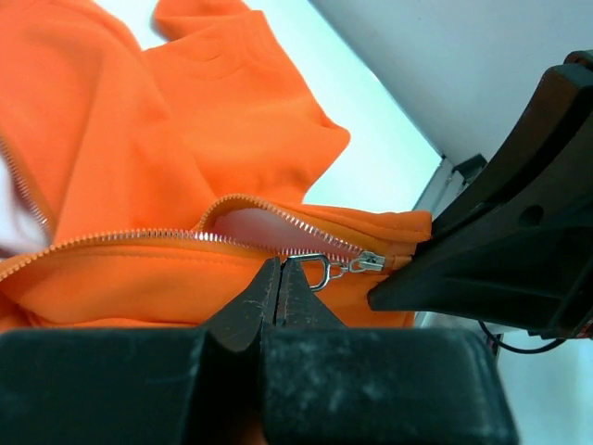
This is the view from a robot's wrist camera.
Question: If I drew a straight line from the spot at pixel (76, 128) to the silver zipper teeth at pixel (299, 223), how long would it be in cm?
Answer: 21.0

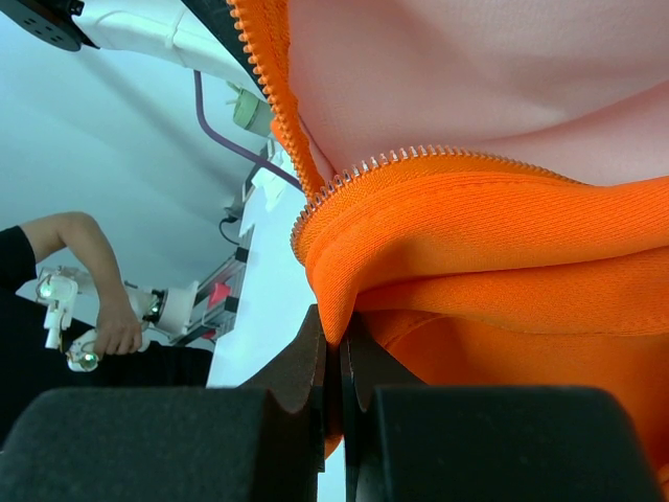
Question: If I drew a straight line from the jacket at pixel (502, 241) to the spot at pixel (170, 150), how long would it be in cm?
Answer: 116.2

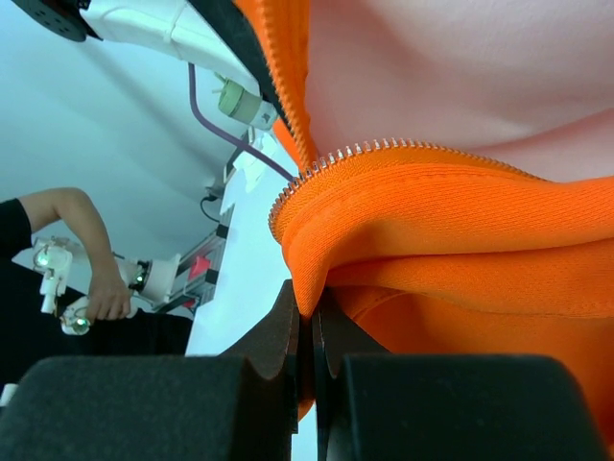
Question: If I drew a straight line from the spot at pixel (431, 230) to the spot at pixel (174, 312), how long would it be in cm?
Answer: 117.8

